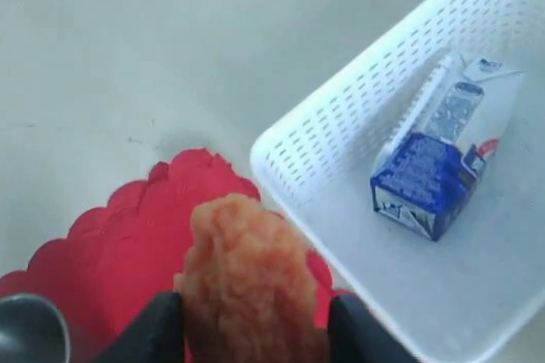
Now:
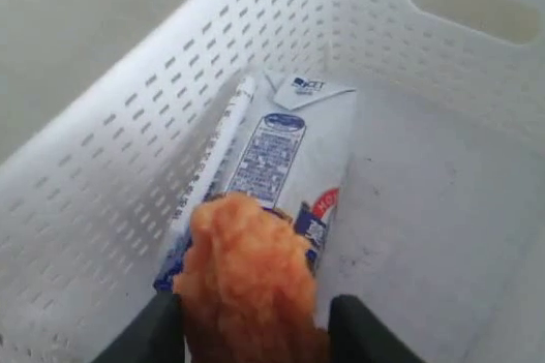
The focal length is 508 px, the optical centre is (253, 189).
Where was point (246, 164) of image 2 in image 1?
[438, 115]
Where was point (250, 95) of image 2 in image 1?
[447, 68]
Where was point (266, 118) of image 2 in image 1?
[456, 85]
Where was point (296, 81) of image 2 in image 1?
[481, 61]
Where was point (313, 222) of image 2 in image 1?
[477, 158]
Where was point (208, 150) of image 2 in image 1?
[413, 102]
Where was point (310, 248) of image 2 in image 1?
[472, 174]
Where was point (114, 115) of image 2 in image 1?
[362, 76]
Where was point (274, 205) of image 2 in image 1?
[453, 143]
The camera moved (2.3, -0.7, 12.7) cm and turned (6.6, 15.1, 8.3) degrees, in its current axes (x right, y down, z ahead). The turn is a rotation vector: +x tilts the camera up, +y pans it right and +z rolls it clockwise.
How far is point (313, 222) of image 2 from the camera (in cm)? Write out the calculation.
In image 1: (477, 158)
Lens distortion: small
Without the rotation = (477, 158) rotated by (-6.6, -15.1, -8.3) degrees = (328, 197)
Disparity in y = 197 - 222 = -25 px
Pixels from centre = 197 - 189 = 8 px
Depth = (focal length × move down - pixels from centre × move ahead) / disparity = (508 × (-0.7) - 8 × 12.7) / (-25) = (-355.6 - 101.6) / (-25) = -457.2 / (-25) = 18.3 cm
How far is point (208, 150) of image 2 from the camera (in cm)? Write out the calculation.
In image 1: (413, 102)
Lens distortion: small
Without the rotation = (413, 102) rotated by (-6.6, -15.1, -8.3) degrees = (264, 152)
Disparity in x = 264 - 208 = 56 px
Pixels from centre = 264 - 253 = 11 px
Depth = (focal length × move right - pixels from centre × move ahead) / disparity = (508 × 2.3 - 11 × 12.7) / 56 = (1168.4 - 139.7) / 56 = 1028.7 / 56 = 18.4 cm
